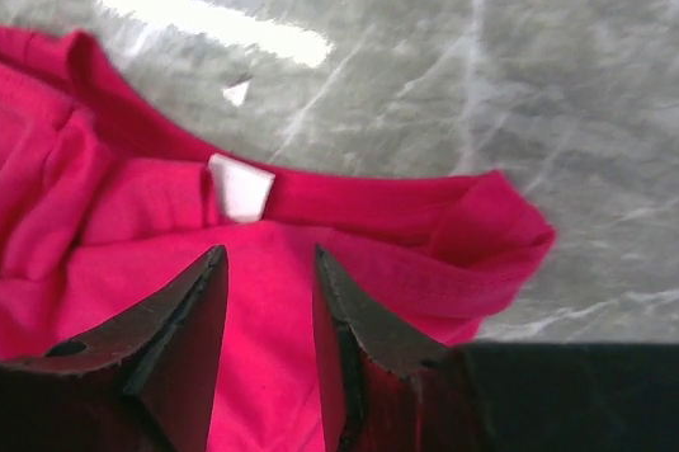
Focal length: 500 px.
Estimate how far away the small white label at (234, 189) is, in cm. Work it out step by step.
Actual size: about 2.1 cm
Edges: (225, 214), (244, 163)
Size in pixels = sqrt((244 - 225)^2 + (214 - 163)^2) = 54 px
Depth = focal length * actual size / size in pixels = 500 * 2.1 / 54 = 19.4 cm
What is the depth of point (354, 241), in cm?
18.1
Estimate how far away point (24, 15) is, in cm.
20.8
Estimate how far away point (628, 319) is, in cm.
19.2
